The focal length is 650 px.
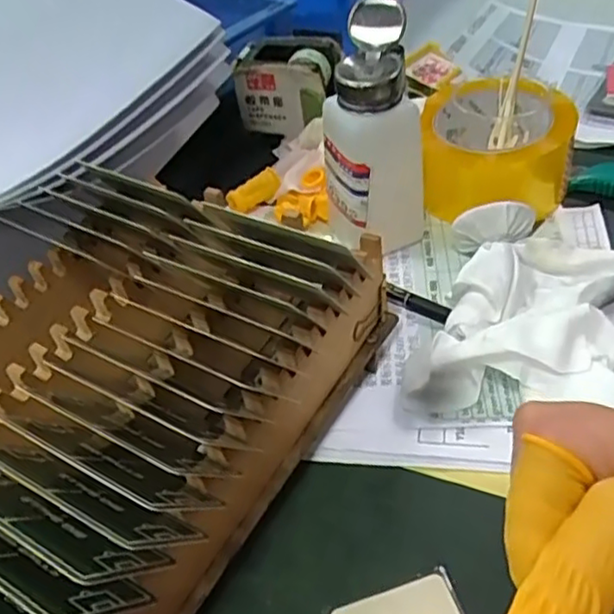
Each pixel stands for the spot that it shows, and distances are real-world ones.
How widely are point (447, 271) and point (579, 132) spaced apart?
0.602 ft

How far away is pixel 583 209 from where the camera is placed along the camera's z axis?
0.452 m

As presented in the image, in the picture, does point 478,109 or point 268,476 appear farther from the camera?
point 478,109

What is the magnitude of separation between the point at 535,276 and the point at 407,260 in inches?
3.27

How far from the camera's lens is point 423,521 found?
12.33 inches

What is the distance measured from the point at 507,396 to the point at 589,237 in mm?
141

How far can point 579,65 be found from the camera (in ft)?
1.851

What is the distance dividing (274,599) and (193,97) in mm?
351

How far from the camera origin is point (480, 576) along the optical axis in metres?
0.292

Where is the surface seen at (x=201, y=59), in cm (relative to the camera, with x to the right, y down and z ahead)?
(-7.4, -17.4, 45.7)

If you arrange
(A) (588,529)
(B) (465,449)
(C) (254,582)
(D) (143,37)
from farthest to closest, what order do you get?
(D) (143,37)
(B) (465,449)
(C) (254,582)
(A) (588,529)

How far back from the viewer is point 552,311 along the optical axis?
1.215 ft

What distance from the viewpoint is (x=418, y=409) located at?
1.156 ft

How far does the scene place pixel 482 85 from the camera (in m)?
0.469

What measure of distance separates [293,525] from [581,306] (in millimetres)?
196

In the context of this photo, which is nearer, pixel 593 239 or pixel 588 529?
pixel 588 529

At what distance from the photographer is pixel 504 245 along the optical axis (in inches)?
15.69

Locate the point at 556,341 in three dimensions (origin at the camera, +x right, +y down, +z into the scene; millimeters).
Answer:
(134, 18, 348)

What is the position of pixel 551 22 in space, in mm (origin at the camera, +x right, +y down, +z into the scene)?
(240, -279, 637)

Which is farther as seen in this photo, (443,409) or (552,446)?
(443,409)

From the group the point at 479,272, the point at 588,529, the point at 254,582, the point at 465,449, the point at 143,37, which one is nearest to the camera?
the point at 588,529

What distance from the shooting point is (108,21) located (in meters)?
0.465

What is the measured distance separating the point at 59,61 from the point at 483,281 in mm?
352
